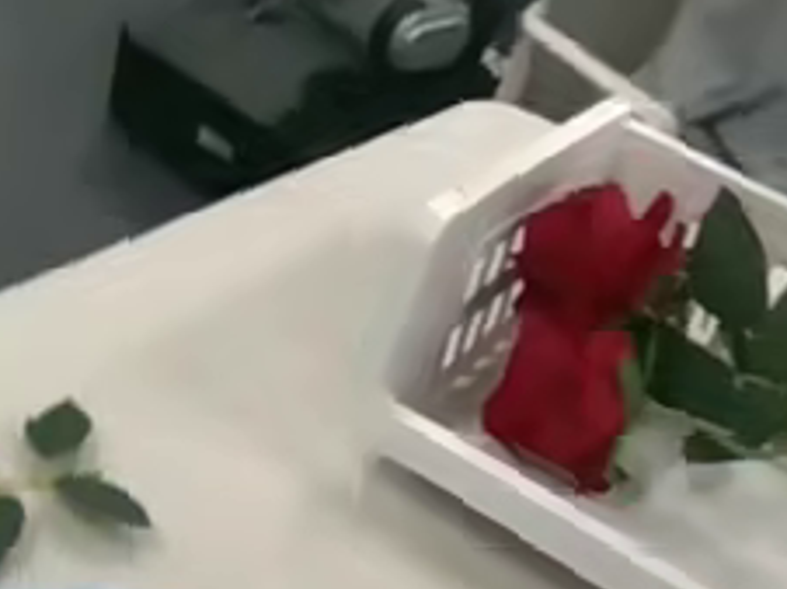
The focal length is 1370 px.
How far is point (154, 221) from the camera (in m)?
2.292
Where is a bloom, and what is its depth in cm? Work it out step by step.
Pixel: (572, 402)
Endpoints: (540, 461), (585, 332)
Apparent size = √((585 − 540)² + (461 − 332)²) = 137 px
Physical size ≈ 6.4 cm
Distance = focal length × physical size ÷ apparent size = 1370 × 6.4 ÷ 137 = 64.0 cm
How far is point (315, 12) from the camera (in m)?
2.583
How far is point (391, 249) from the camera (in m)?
0.803
